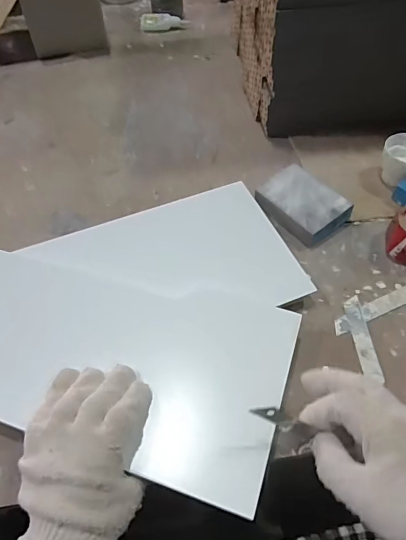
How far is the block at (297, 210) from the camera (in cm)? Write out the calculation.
Opposite edges: (270, 178), (336, 230)
True size: about 10.2 cm
Size in pixels = sqrt((336 - 270)^2 + (230 - 178)^2) = 84 px
Focal length: about 420 px
Depth = focal length * true size / size in pixels = 420 * 10.2 / 84 = 51.0 cm
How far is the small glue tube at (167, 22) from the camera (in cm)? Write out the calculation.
Opposite edges: (140, 22), (188, 22)
True size: about 9.4 cm
Size in pixels = 188 - 140 = 48 px
Depth = focal length * true size / size in pixels = 420 * 9.4 / 48 = 82.2 cm
